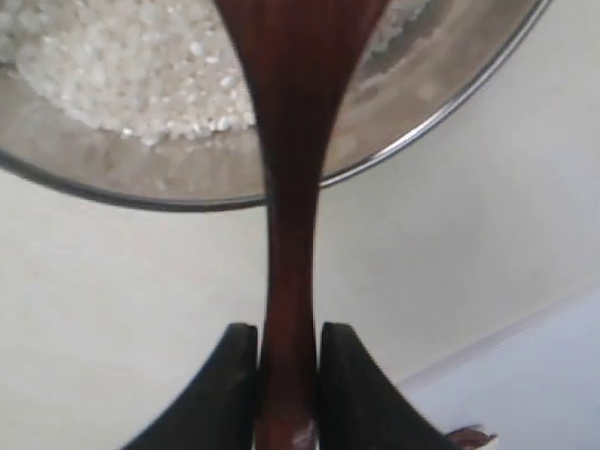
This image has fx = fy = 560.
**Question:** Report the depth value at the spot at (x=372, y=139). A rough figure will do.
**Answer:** 0.14 meters

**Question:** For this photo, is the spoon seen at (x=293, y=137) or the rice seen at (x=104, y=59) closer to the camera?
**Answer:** the spoon

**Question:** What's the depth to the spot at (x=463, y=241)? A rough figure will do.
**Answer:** 0.31 meters

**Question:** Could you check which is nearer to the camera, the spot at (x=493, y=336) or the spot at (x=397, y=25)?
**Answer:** the spot at (x=397, y=25)

